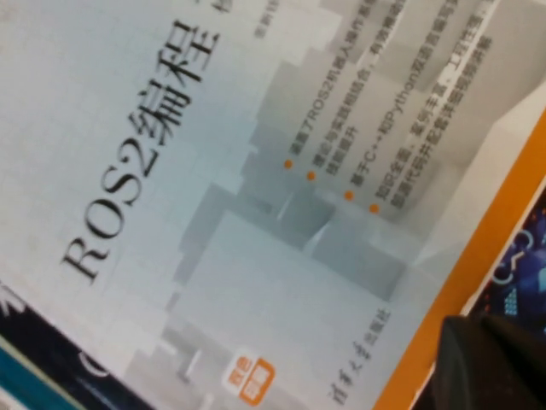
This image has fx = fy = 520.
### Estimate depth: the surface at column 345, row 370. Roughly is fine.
16cm

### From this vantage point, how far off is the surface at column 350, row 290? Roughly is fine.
16cm

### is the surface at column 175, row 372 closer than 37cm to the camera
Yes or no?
Yes

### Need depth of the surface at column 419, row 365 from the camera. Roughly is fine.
15cm

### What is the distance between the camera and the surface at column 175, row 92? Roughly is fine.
18cm

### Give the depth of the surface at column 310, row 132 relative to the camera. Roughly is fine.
17cm

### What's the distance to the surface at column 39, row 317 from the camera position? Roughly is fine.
21cm

